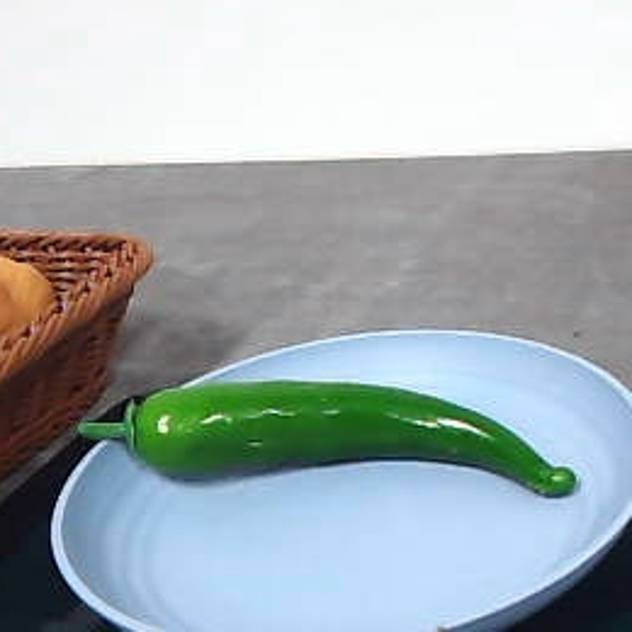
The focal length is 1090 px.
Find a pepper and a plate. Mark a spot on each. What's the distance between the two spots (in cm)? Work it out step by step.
Pepper: pixel (200, 429), depth: about 39.2 cm
Plate: pixel (297, 572), depth: about 35.9 cm
Gap in the image plane: about 6.2 cm
Depth gap = 39.2 - 35.9 = 3.3 cm
Straight-line distance = sqrt(gap in the image plane^2 + depth gap^2) = sqrt(6.2^2 + 3.3^2) = 7.0 cm
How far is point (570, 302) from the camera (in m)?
0.530
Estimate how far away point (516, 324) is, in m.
0.516
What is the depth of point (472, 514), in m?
0.375
